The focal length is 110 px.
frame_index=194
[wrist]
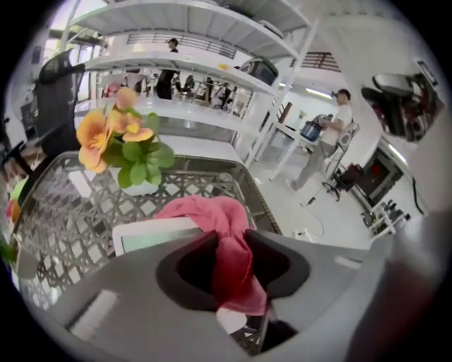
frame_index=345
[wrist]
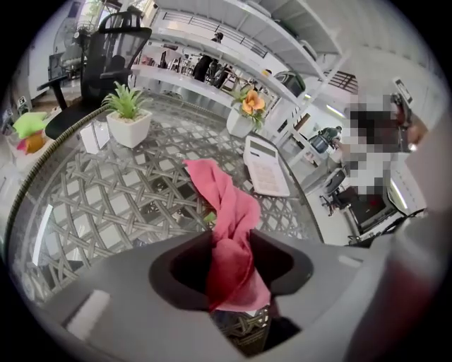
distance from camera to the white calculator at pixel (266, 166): 249 mm.
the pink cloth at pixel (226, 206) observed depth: 110 mm.
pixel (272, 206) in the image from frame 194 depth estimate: 1272 mm.
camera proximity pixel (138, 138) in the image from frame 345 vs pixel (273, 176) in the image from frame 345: Pixel (138, 138) in the image from frame 345.
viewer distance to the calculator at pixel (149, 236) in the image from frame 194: 88 mm.
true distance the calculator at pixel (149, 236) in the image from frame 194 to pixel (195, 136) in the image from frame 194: 1590 mm.
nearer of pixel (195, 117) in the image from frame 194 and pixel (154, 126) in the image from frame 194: Pixel (154, 126) in the image from frame 194.
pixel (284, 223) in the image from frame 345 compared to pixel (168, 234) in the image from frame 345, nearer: Pixel (168, 234) in the image from frame 345.
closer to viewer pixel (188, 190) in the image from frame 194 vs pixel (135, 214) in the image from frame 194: Pixel (135, 214) in the image from frame 194.
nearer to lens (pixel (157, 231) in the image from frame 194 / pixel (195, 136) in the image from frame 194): Pixel (157, 231) in the image from frame 194.
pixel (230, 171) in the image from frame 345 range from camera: 230 mm.
